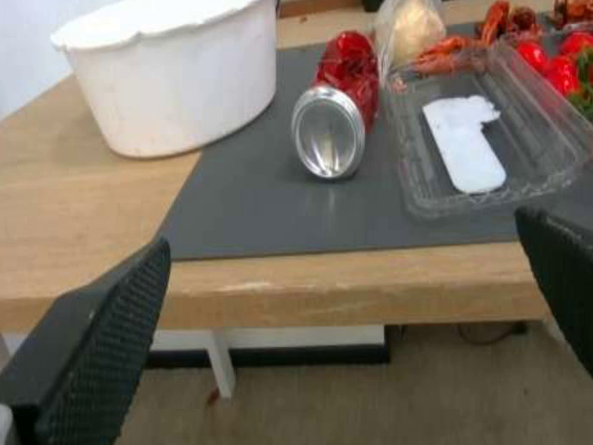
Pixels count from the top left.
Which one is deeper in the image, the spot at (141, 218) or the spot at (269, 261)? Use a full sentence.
Between the spot at (269, 261) and the spot at (141, 218), the one lying at greater depth is the spot at (141, 218).

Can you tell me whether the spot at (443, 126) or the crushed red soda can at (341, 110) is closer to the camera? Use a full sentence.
Of the spot at (443, 126) and the crushed red soda can at (341, 110), the lower depth value goes to the crushed red soda can at (341, 110).

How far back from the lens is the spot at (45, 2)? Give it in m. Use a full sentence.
In camera coordinates, the spot at (45, 2) has a depth of 0.911m.

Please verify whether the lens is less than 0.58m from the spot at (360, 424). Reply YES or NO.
NO

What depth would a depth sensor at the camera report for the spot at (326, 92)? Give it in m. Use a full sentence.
The range from the camera to the spot at (326, 92) is 0.293m.

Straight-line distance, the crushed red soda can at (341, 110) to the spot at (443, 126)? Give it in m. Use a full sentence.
The spot at (443, 126) lies at a distance from the crushed red soda can at (341, 110) of about 0.105m.

